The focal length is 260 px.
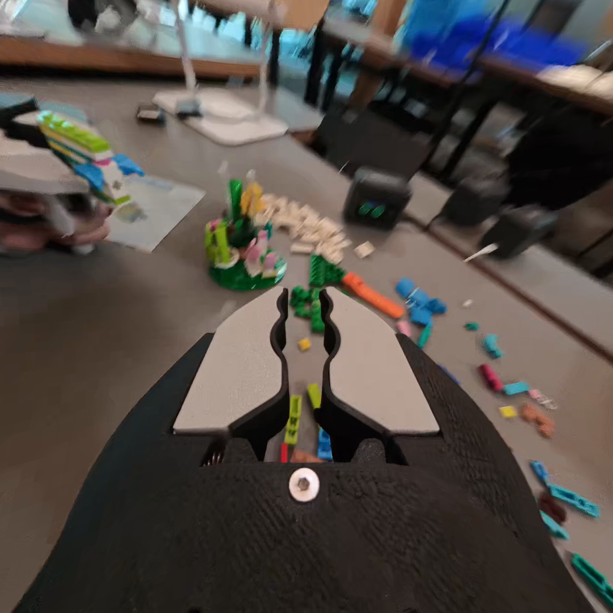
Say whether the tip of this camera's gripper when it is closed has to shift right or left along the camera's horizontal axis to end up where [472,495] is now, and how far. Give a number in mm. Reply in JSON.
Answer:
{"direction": "right", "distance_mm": 34}

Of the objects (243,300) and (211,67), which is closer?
(243,300)

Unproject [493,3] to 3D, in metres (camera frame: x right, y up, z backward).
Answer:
(1.852, 3.001, -2.543)

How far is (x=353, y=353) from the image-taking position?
0.283 feet

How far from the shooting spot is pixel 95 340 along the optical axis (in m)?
0.198

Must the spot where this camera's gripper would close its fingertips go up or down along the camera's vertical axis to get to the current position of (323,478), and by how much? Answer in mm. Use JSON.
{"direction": "down", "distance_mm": 42}

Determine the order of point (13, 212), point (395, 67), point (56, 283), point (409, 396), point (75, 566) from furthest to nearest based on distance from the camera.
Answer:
point (395, 67)
point (56, 283)
point (13, 212)
point (409, 396)
point (75, 566)

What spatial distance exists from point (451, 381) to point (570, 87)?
62.94 inches

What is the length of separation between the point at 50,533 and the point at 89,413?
2.37 inches

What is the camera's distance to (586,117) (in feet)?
3.512

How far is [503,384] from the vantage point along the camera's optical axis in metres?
0.246

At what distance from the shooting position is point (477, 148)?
10.173 ft

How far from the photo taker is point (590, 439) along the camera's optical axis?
9.00 inches

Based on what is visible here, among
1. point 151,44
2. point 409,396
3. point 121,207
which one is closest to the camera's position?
point 409,396

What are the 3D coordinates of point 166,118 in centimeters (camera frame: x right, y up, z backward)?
(-24.9, 33.4, -45.6)

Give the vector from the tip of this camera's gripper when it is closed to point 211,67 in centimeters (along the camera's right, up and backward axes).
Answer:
(-22.2, 55.0, -45.6)

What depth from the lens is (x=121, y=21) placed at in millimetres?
570

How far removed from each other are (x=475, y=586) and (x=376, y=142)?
60.6 cm

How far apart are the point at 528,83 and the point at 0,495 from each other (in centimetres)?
179.4

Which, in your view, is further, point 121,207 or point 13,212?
point 121,207

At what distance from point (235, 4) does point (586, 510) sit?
2.252 ft

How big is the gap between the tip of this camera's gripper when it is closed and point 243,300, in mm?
120

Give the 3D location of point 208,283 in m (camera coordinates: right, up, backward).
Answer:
(-0.096, 0.022, -0.252)

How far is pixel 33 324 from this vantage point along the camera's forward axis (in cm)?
19.6

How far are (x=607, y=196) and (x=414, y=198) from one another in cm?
370.4

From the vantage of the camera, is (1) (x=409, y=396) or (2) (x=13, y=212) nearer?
(1) (x=409, y=396)

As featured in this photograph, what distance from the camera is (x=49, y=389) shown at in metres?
0.172
